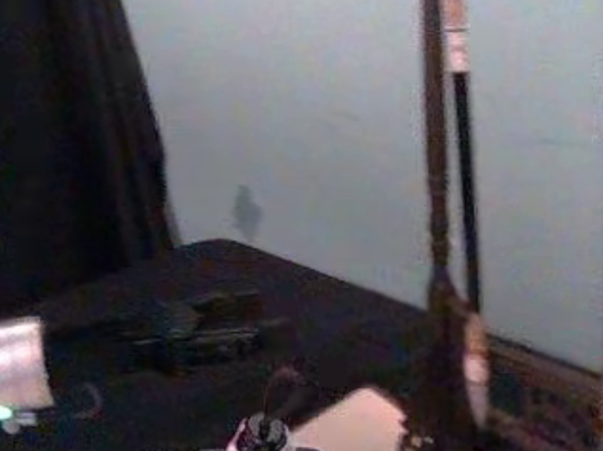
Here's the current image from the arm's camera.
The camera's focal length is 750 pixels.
What distance separates the spot at x=226, y=323 from the camera? Answer in cm.
Answer:
50.4
What's the length of the vector from the spot at x=86, y=209 to the spot at x=84, y=84? Answer in cm.
Answer:
17.8
What's the distance between the spot at x=226, y=323 and the spot at x=520, y=378? Answer in cm.
Answer:
18.8
depth from camera for the spot at x=410, y=215
Answer in cm.
Answer:
71.9
Guess how far the spot at x=86, y=209 is from the lens. Answer in cm.
Answer:
105.6
Compare the spot at x=520, y=378 with the spot at x=21, y=173: which one is closer to the camera?
Answer:
spot at x=520, y=378
Is distance camera to the spot at x=190, y=44 smaller than 50 centimeters? Answer yes or no.
Answer:
no
Let me know the depth of the spot at x=84, y=84. Answer in cm.
Answer:
101.9
